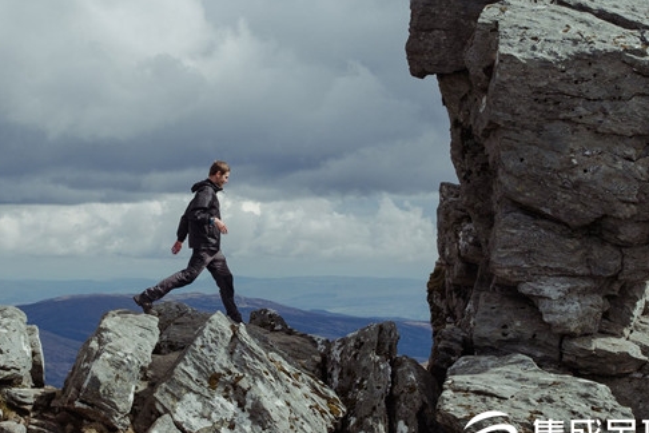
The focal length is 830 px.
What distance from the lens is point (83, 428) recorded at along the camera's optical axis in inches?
974

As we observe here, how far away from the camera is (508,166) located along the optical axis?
2898 centimetres

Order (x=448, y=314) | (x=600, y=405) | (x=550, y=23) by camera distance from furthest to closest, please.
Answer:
(x=448, y=314) > (x=550, y=23) > (x=600, y=405)

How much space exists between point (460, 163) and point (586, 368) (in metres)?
10.1

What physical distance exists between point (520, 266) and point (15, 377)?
692 inches

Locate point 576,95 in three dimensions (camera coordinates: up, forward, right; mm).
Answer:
(4104, 28446, 8499)

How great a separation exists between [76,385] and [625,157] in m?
19.4

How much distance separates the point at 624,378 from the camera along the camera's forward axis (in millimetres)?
29331

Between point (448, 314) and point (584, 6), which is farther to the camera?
point (448, 314)

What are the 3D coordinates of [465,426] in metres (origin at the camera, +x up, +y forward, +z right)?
(-5.92, 23.90, 3.95)

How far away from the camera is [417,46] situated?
111 ft

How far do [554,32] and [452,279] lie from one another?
12.1 metres

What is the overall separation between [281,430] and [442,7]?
58.4 ft

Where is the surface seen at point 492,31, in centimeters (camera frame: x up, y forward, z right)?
(661, 2972, 597)

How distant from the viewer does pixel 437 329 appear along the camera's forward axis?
40.2 metres

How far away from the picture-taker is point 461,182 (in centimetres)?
3516

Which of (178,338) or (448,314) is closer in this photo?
(178,338)

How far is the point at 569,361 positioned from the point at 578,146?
7.42 meters

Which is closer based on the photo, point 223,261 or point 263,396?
point 263,396

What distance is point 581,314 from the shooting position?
95.3ft

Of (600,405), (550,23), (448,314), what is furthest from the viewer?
(448,314)

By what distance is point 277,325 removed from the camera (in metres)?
34.0

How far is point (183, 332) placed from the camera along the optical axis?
31.2m
